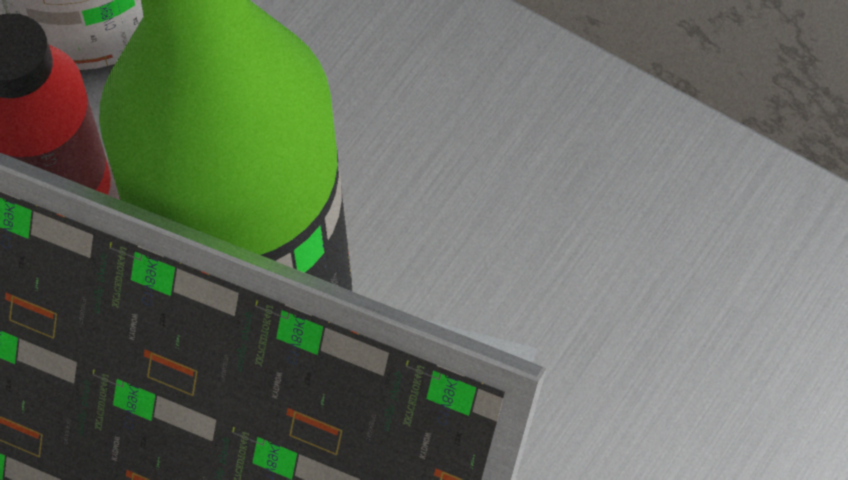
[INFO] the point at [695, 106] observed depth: 92.3 cm
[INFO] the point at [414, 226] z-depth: 89.8 cm
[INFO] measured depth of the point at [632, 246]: 89.2 cm
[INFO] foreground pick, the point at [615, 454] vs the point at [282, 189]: the point at [282, 189]
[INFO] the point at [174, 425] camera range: 71.8 cm
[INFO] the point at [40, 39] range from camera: 81.9 cm
